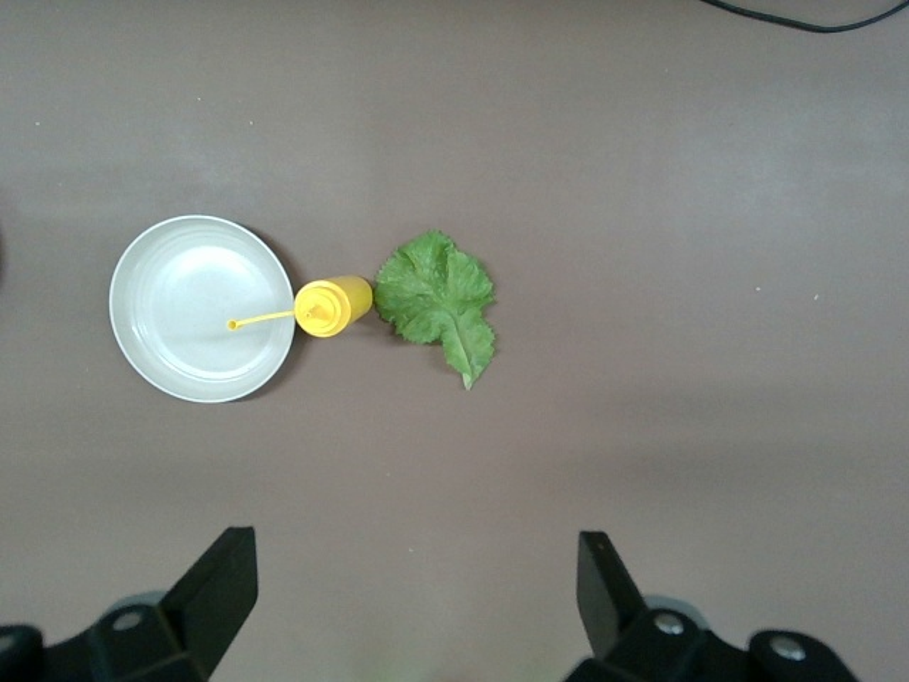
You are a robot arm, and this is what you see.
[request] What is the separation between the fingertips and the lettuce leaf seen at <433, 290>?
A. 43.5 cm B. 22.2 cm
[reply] A
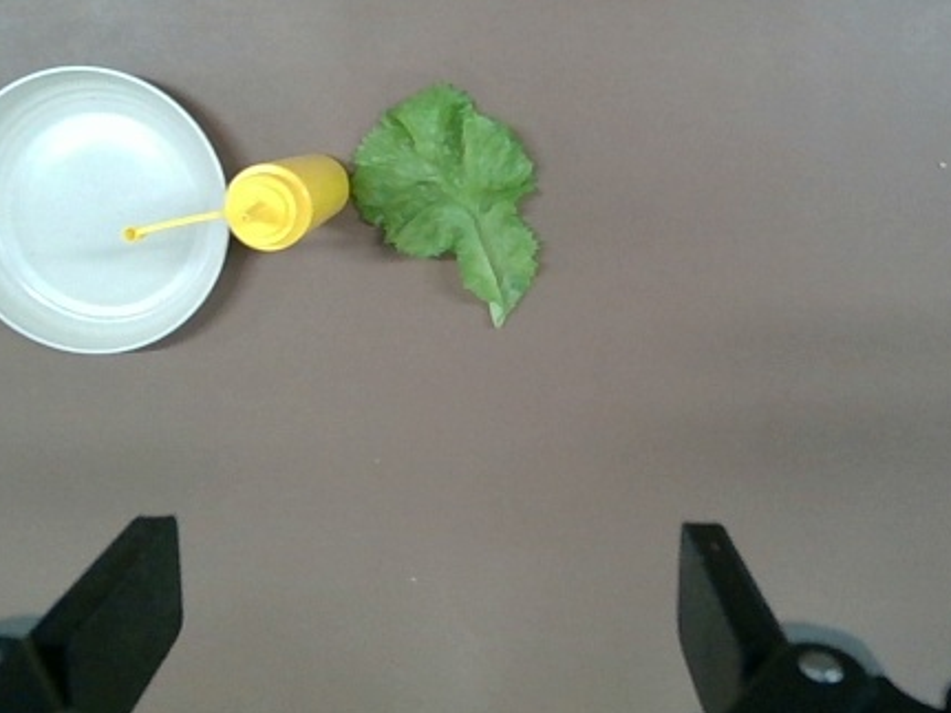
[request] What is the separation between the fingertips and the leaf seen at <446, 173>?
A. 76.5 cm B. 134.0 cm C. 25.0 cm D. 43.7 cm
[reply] D
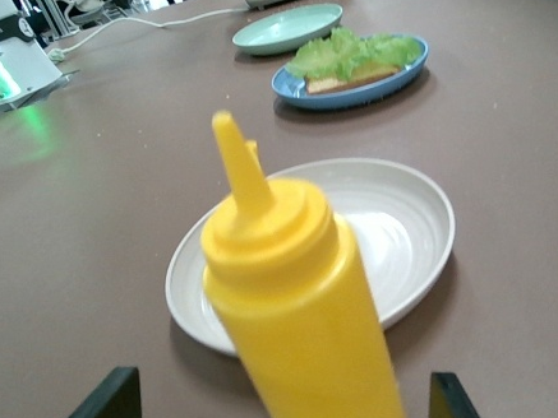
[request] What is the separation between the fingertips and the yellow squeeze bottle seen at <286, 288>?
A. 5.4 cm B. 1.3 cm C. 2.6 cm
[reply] A
